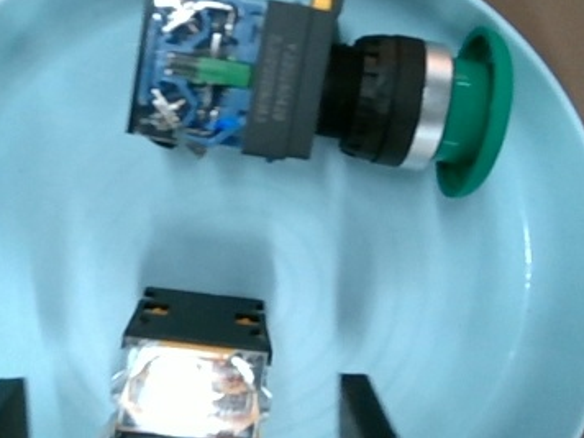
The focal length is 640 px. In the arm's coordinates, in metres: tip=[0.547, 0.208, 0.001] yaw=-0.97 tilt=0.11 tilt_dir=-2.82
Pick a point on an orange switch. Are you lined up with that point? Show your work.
Orange switch: pixel (191, 333)
Where the gripper would land: (185, 398)
Error right in the picture ≈ 0.003 m
Error up in the picture ≈ 0.024 m
Picture right, in the arm's axes = (cos(yaw), sin(yaw)) = (cos(-0.97), sin(-0.97)) = (0.565, -0.825)
Picture up, in the arm's axes = (-sin(yaw), cos(yaw)) = (0.825, 0.565)
Move = error right × picture right + error up × picture up = 0.003 × (0.565, -0.825) + 0.024 × (0.825, 0.565) = (0.021, 0.011) m
Goal = tip + move = (0.547, 0.208) + (0.021, 0.011) = (0.568, 0.219) m
Length of the move = √(0.021² + 0.011²) = 0.024 m
Lined up (within 0.02 m)? 0.024 ≥ 0.02, so no
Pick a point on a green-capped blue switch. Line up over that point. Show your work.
Green-capped blue switch: pixel (302, 84)
Where the gripper would land: (185, 398)
Error right in the picture ≈ 0.029 m
Error up in the picture ≈ 0.082 m
Picture right, in the arm's axes = (cos(yaw), sin(yaw)) = (cos(-0.97), sin(-0.97)) = (0.565, -0.825)
Picture up, in the arm's axes = (-sin(yaw), cos(yaw)) = (0.825, 0.565)
Move = error right × picture right + error up × picture up = 0.029 × (0.565, -0.825) + 0.082 × (0.825, 0.565) = (0.084, 0.022) m
Goal = tip + move = (0.547, 0.208) + (0.084, 0.022) = (0.631, 0.230) m
Length of the move = √(0.084² + 0.022²) = 0.087 m
Lined up to begin with (within 0.02 m)? 0.087 ≥ 0.02, so no
